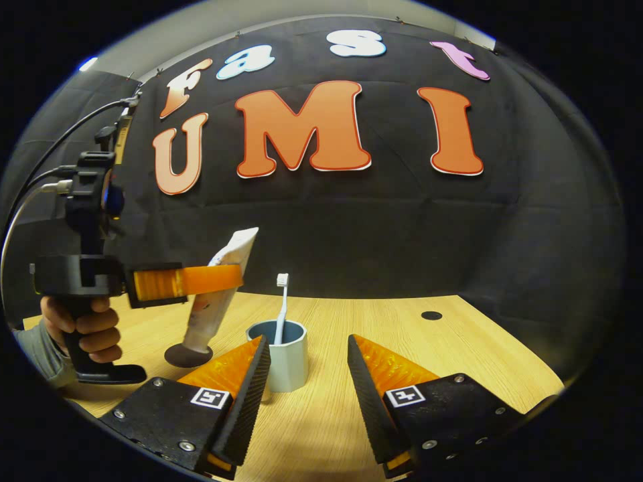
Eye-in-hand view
The point at (x=238, y=175) appears at a camera distance of 61 cm.
Of the point at (x=390, y=383) and the point at (x=351, y=110), nearest the camera position is the point at (x=390, y=383).
The image puts the point at (x=362, y=290) at a depth of 63 cm.
Measured from the camera, the point at (x=222, y=121) is 57 cm away.
The distance from the camera to the point at (x=384, y=219) is 56 cm.
In this image, the depth of the point at (x=268, y=90) is roughly 52 cm.
